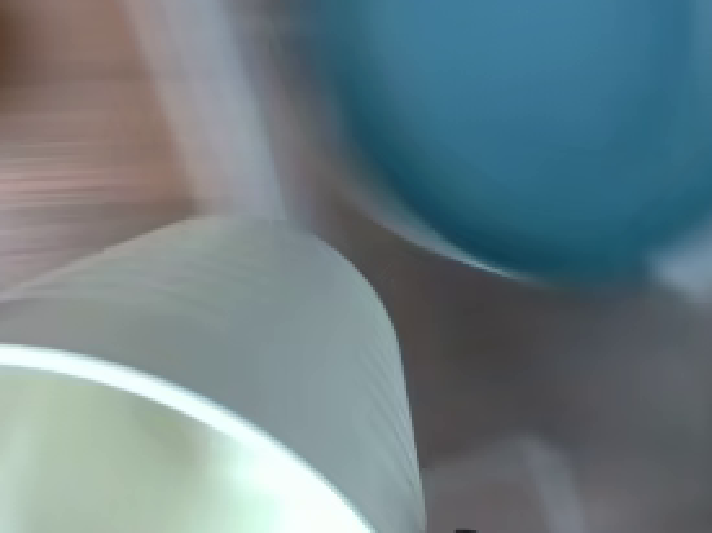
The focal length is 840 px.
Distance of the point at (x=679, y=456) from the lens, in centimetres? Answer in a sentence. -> The point at (x=679, y=456) sits 35.8 centimetres from the camera.
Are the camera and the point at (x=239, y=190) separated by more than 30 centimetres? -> Yes
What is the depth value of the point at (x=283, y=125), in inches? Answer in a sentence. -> Measured from the camera, the point at (x=283, y=125) is 14.0 inches away.
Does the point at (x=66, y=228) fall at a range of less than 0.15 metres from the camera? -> No
